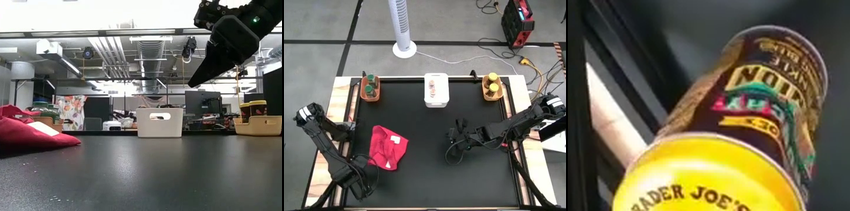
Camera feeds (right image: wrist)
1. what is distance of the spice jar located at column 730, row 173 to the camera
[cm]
10 centimeters
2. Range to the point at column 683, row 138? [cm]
11 centimeters
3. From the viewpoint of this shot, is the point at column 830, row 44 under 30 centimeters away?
Yes
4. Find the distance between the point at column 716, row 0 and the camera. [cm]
20 centimeters
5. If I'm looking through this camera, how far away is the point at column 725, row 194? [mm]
103 millimeters
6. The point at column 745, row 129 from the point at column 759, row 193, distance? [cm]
2 centimeters
